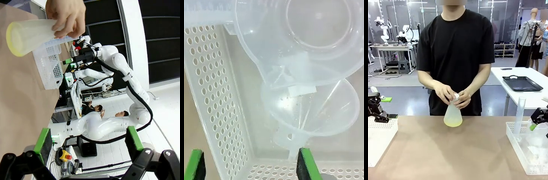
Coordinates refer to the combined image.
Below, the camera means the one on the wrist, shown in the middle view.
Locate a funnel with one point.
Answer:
(315, 108)

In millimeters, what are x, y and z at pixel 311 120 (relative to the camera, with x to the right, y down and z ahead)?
(52, 40, 269)

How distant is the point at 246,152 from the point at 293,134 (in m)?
0.079

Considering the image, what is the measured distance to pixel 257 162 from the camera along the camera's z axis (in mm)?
314

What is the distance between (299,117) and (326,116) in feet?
0.120

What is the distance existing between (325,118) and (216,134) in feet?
0.473

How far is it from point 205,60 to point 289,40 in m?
0.105

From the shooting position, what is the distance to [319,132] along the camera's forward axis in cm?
26.8

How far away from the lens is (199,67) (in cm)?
21.7

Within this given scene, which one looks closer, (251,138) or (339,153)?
(339,153)

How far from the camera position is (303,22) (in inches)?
9.20

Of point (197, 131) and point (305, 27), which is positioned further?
point (197, 131)

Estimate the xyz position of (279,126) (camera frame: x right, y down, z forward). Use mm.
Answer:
(8, 52, 287)

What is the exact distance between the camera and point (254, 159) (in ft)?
1.035

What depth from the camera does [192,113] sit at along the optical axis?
0.330m

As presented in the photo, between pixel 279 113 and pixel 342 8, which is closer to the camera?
pixel 342 8

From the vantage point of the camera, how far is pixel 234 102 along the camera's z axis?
0.277m

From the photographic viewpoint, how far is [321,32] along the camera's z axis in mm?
231
